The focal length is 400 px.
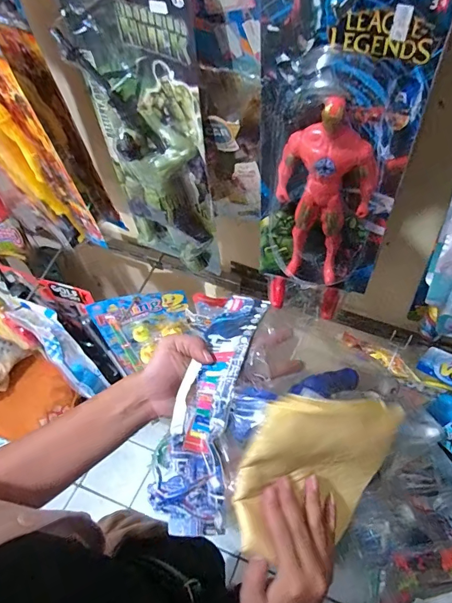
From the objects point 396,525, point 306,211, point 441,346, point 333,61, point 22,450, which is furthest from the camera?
point 396,525

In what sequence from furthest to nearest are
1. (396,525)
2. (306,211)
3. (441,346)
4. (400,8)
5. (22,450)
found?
(396,525) > (441,346) > (306,211) > (22,450) > (400,8)

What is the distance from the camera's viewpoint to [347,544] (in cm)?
102.6

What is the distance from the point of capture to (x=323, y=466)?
0.36 meters

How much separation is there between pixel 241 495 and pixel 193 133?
386mm

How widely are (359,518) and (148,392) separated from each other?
911 millimetres

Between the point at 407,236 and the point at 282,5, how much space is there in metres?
0.38

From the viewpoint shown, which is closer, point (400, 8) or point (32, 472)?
point (400, 8)

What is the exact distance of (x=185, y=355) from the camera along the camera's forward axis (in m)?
0.39

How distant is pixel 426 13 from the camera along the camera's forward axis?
11.61 inches

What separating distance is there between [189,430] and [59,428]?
126mm

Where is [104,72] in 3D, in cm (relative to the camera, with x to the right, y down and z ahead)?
(-12.9, -24.6, 47.2)

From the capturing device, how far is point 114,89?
0.45 meters

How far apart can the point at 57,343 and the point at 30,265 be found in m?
0.26

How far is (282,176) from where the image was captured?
1.372ft

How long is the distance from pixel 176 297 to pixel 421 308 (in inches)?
18.93

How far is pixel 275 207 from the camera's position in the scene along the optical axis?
1.541 feet

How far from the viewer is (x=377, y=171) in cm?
38.6

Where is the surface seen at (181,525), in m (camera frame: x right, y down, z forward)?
(-0.039, 0.195, 0.333)

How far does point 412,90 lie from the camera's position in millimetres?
331

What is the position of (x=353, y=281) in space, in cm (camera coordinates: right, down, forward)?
(16.3, -2.4, 49.8)

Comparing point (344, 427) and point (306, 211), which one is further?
point (306, 211)
